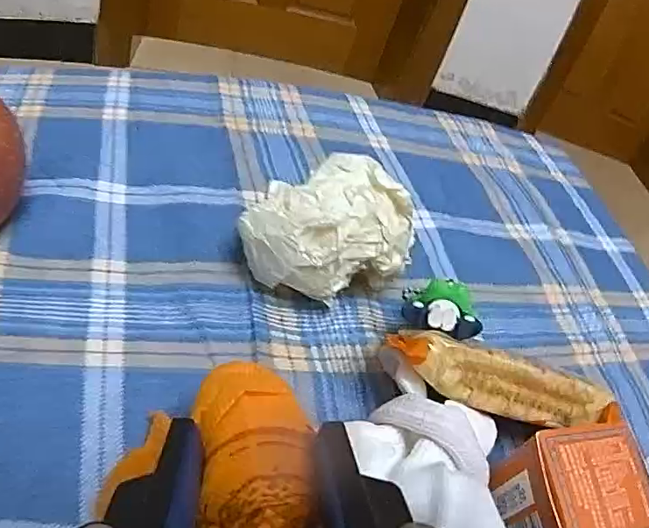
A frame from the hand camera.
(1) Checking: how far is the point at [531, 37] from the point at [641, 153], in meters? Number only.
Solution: 1.04
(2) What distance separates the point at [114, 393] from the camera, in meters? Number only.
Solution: 0.16
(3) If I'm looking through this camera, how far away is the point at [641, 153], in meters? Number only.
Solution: 2.11
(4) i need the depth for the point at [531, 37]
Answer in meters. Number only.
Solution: 1.47
